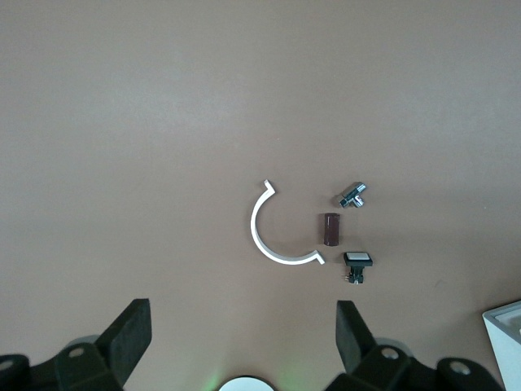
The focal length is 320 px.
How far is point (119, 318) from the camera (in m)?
0.131
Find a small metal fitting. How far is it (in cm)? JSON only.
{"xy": [350, 197], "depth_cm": 60.7}
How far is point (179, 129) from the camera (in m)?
0.617
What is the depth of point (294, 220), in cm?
63.9
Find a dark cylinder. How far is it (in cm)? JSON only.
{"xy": [331, 219], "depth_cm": 60.6}
